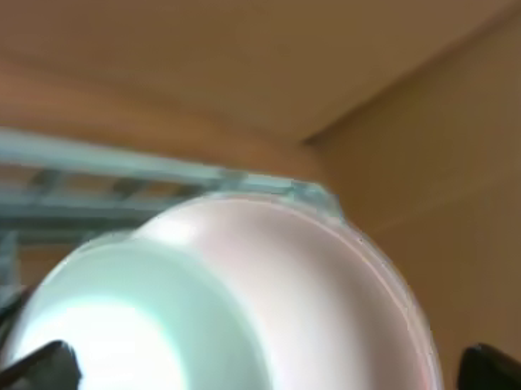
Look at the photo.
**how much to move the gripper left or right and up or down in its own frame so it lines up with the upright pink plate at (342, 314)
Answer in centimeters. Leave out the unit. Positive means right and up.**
(3.7, -7.7)

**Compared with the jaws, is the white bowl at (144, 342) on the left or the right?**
left

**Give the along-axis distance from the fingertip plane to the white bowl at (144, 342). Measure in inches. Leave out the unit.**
4.8

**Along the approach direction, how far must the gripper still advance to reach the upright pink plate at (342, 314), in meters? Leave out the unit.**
0.113

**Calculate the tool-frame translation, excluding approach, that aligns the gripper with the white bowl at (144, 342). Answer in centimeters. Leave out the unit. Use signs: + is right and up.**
(-6.7, -10.3)

